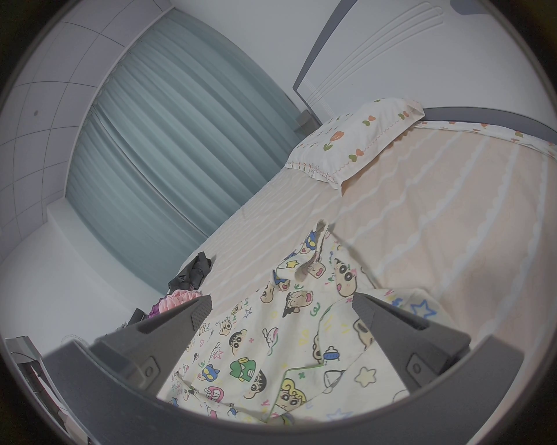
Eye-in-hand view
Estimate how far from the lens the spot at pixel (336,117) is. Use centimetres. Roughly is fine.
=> ~67 centimetres.
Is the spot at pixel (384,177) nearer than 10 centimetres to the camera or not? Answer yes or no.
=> No.
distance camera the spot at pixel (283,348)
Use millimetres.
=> ~172 millimetres.
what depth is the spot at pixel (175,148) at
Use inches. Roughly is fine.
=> ~49 inches.
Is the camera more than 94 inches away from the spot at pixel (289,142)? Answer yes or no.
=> No.
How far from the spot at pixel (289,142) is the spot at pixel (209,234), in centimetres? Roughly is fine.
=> ~135 centimetres.
